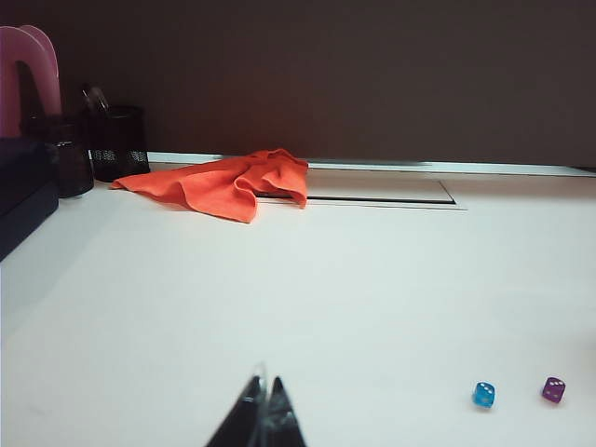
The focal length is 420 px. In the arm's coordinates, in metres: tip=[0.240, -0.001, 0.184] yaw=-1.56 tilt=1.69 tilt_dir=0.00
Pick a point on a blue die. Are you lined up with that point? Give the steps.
Blue die: at (482, 396)
Going straight down, the gripper lands: below the image
Gap right in the image ≈ 0.128 m
Gap up in the image ≈ 0.152 m
Image right, in the arm's axes = (cos(yaw), sin(yaw)) = (cos(-1.56), sin(-1.56)) = (0.011, -1.000)
Image up, in the arm's axes = (-sin(yaw), cos(yaw)) = (1.000, 0.011)
Move = gap right × image right + gap up × image up = 0.128 × (0.011, -1.000) + 0.152 × (1.000, 0.011) = (0.153, -0.126) m
New position = tip + move = (0.240, -0.001) + (0.153, -0.126) = (0.393, -0.127) m
Distance to move = √(0.153² + (-0.126)²) = 0.198 m
Lined up (within 0.02 m)? 0.198 ≥ 0.02, so no
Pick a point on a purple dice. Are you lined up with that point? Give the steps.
Purple dice: at (553, 390)
Going straight down, the gripper lands: below the image
Gap right in the image ≈ 0.180 m
Gap up in the image ≈ 0.157 m
Image right, in the arm's axes = (cos(yaw), sin(yaw)) = (cos(-1.56), sin(-1.56)) = (0.011, -1.000)
Image up, in the arm's axes = (-sin(yaw), cos(yaw)) = (1.000, 0.011)
Move = gap right × image right + gap up × image up = 0.180 × (0.011, -1.000) + 0.157 × (1.000, 0.011) = (0.159, -0.178) m
New position = tip + move = (0.240, -0.001) + (0.159, -0.178) = (0.399, -0.179) m
Distance to move = √(0.159² + (-0.178)²) = 0.239 m
Lined up (within 0.02 m)? 0.239 ≥ 0.02, so no
